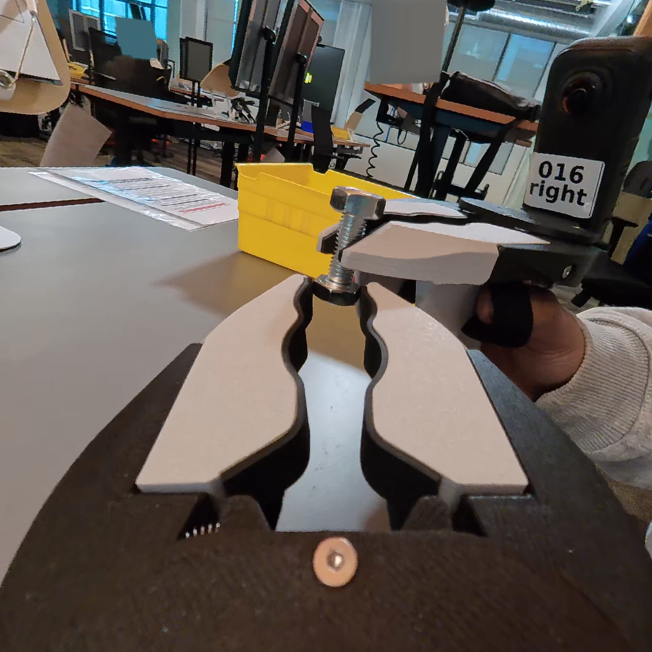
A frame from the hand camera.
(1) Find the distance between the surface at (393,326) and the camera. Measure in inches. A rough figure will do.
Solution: 4
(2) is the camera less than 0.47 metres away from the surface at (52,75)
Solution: yes
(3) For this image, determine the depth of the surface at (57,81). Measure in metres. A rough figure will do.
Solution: 0.33
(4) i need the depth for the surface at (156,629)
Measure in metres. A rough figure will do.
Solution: 0.05
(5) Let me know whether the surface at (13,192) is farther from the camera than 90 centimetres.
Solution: no
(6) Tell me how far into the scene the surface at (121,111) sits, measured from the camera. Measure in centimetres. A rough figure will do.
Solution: 217
